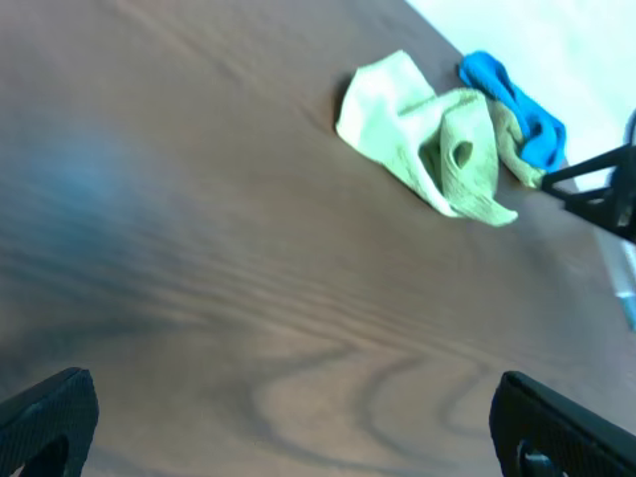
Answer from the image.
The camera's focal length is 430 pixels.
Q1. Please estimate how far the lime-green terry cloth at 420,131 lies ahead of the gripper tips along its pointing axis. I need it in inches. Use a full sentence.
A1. The lime-green terry cloth at 420,131 lies ahead of the gripper tips, along the gripper axis, by 14.1 in.

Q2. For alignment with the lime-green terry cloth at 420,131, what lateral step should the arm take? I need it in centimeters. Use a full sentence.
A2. The side-to-side move that centers the gripper on the lime-green terry cloth at 420,131 is 12.9 cm right.

